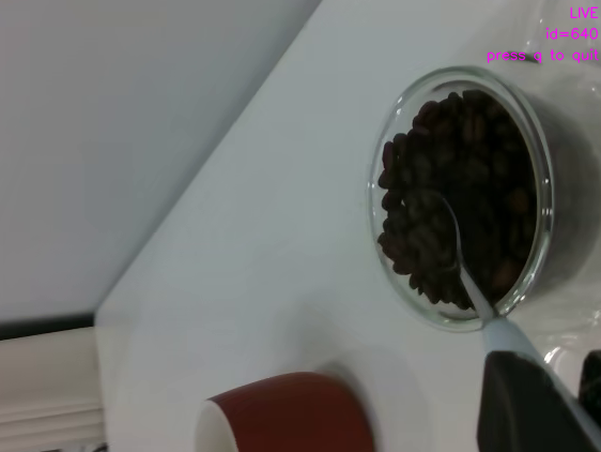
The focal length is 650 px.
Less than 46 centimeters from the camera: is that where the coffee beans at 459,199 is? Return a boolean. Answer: true
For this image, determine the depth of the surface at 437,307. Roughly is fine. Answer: 23 centimeters
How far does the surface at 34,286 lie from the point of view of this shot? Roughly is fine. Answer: 84 centimeters
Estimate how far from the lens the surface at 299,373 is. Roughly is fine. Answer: 41 centimeters
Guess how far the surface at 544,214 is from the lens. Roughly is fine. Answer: 19 centimeters
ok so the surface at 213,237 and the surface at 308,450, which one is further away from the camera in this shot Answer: the surface at 213,237
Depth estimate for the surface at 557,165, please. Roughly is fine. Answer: 20 centimeters
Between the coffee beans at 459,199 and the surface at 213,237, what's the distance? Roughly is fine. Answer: 39 centimeters
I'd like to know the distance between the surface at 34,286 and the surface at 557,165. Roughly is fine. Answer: 77 centimeters
